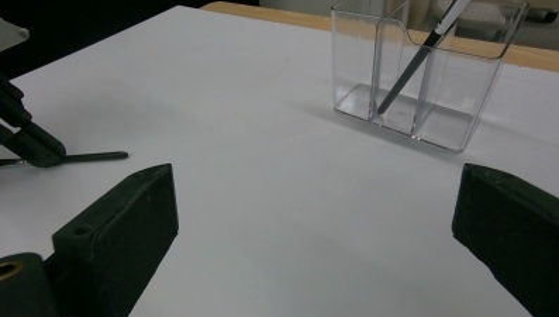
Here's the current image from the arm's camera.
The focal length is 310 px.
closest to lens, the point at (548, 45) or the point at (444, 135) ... The point at (444, 135).
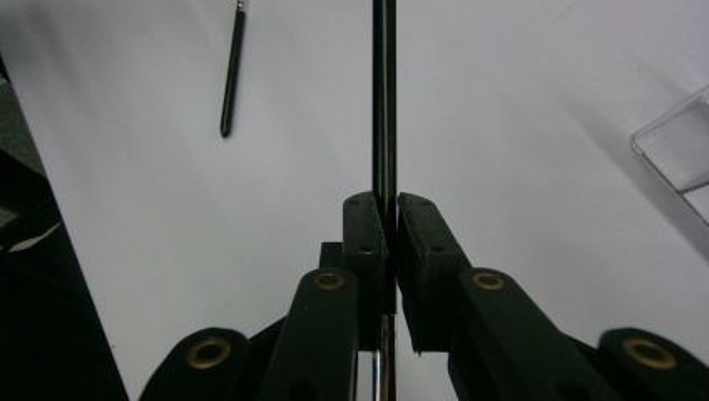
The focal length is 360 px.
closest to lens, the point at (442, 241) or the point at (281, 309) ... The point at (442, 241).
